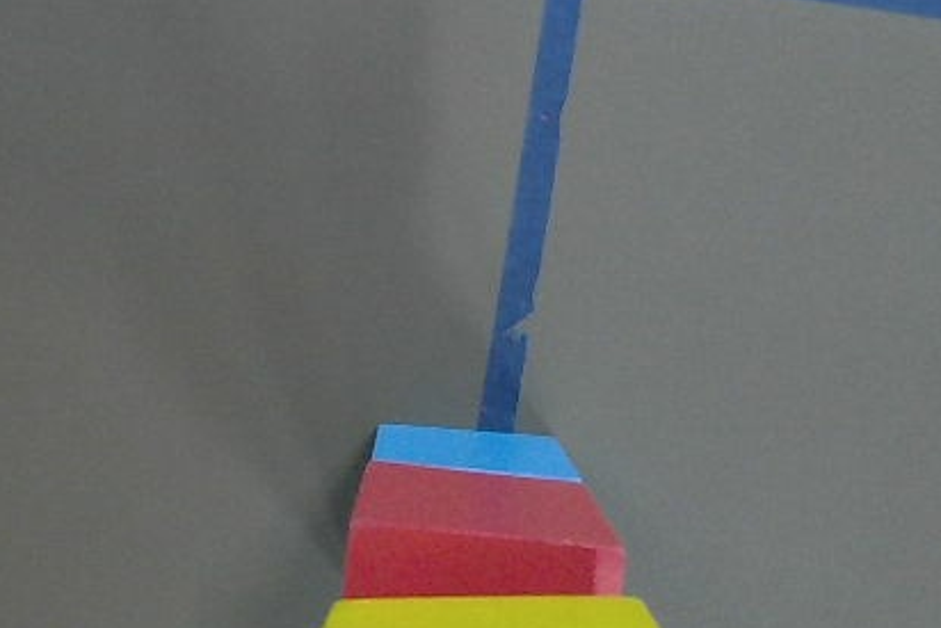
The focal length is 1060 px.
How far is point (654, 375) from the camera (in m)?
0.287
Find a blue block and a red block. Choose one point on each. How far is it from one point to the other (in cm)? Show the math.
Blue block: pixel (446, 448), depth: about 26.0 cm
Red block: pixel (437, 533), depth: about 19.3 cm
Difference in the image plane: about 0.4 cm
Depth difference = 26.0 - 19.3 = 6.7 cm
Distance = sqrt(difference in the image plane^2 + depth difference^2) = sqrt(0.4^2 + 6.7^2) = 6.7 cm
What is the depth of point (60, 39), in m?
0.284
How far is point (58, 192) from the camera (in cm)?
28.5
